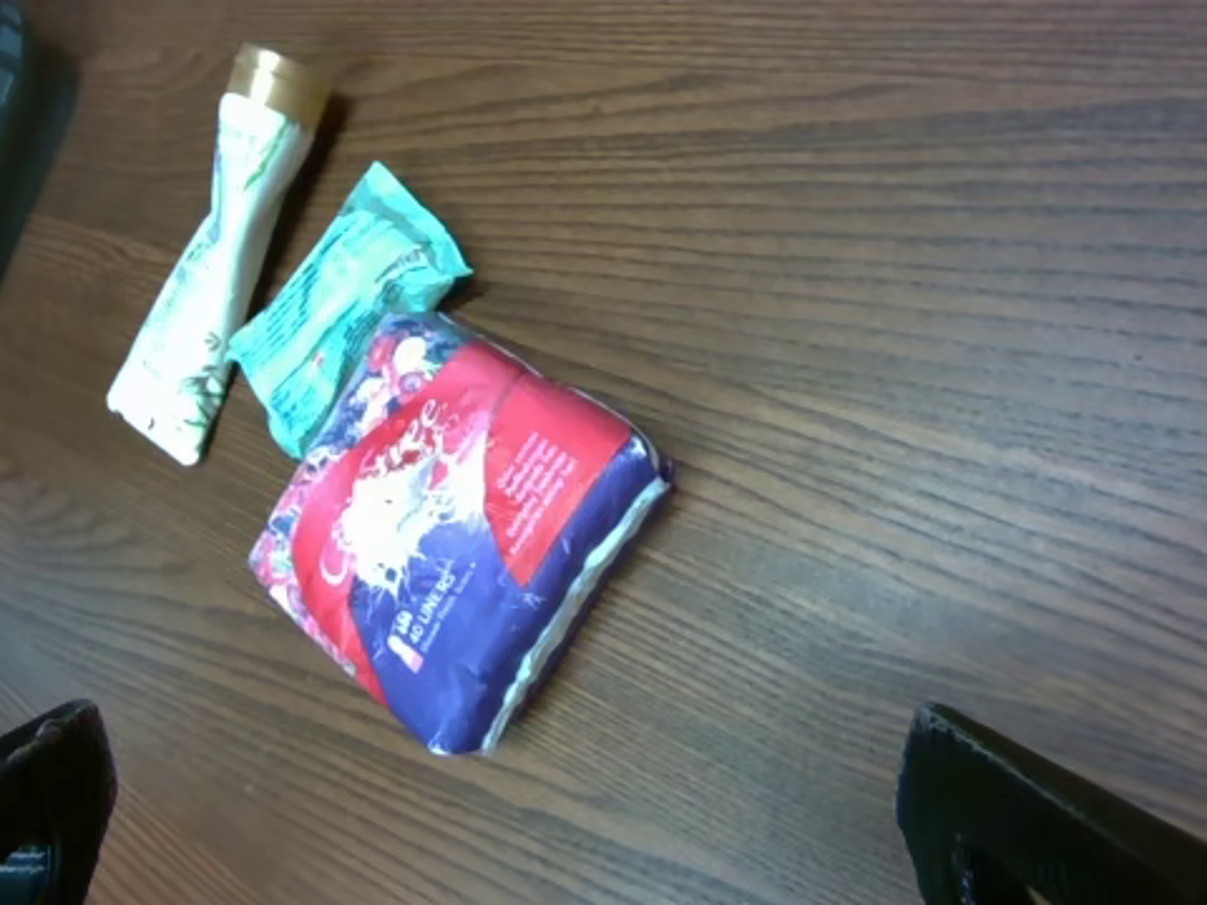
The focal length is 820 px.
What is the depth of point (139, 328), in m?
0.485
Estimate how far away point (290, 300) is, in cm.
38.3
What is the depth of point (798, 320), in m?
0.298
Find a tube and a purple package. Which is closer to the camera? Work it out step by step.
Tube: pixel (169, 388), depth ≈ 42.7 cm
Purple package: pixel (476, 488), depth ≈ 28.4 cm
Depths: 28.4 < 42.7
Answer: purple package
